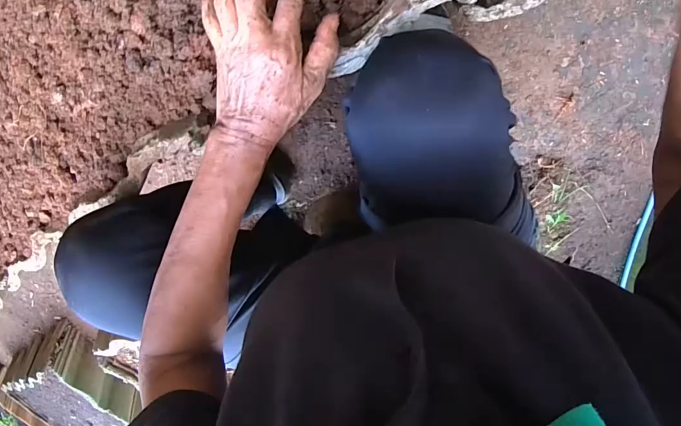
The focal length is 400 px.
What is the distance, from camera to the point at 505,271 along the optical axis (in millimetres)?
202

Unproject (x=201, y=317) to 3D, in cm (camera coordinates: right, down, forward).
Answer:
(-11.5, 8.4, 29.7)

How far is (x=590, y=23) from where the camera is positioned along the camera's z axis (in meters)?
0.550

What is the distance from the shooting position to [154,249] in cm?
34.9

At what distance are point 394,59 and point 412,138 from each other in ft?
0.160

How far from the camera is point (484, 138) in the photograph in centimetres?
24.1

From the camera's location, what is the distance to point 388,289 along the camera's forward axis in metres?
0.208

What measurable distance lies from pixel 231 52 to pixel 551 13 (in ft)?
1.855

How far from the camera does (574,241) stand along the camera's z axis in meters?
0.863

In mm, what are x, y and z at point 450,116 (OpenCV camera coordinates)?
(63, -56, 220)

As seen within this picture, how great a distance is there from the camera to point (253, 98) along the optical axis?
11.55 inches

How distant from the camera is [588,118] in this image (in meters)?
0.674

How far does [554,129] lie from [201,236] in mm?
687

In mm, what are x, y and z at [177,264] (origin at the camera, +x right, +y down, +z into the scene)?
(-132, 42, 296)

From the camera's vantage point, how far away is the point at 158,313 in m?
0.284
